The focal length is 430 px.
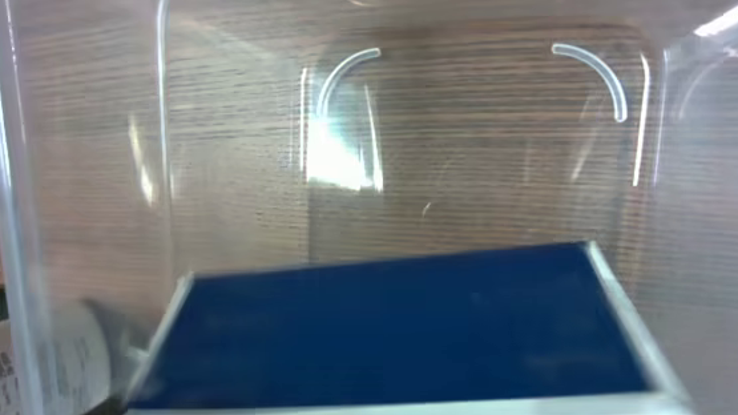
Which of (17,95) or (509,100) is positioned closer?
(509,100)

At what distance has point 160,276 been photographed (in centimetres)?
19.3

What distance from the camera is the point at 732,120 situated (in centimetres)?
12.2

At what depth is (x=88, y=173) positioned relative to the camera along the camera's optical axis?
195 millimetres

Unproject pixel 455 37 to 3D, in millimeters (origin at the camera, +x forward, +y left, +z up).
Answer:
(142, -29, 56)

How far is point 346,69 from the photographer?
154 millimetres

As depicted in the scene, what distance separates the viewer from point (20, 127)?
0.666ft

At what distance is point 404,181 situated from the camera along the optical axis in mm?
154

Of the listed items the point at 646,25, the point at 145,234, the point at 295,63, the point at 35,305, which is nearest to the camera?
the point at 646,25

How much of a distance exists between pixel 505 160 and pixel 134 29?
0.156 meters

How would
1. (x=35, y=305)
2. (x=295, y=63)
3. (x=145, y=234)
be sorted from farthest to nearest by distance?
(x=35, y=305), (x=145, y=234), (x=295, y=63)

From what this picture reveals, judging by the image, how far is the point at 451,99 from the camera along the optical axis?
0.145m

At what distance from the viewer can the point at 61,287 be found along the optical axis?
211 mm

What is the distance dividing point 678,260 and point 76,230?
0.244 m

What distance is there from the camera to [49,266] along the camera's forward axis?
211 mm

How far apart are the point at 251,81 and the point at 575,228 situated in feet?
0.418

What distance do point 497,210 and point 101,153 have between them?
0.170m

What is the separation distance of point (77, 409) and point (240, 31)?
0.183 m

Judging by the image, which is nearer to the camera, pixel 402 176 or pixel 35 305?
pixel 402 176

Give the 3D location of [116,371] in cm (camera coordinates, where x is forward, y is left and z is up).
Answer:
(20.9, 12.2, -8.0)

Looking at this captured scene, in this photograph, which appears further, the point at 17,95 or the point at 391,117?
the point at 17,95

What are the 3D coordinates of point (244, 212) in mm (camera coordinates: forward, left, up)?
(175, 50, -2)

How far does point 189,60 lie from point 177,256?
0.268 ft
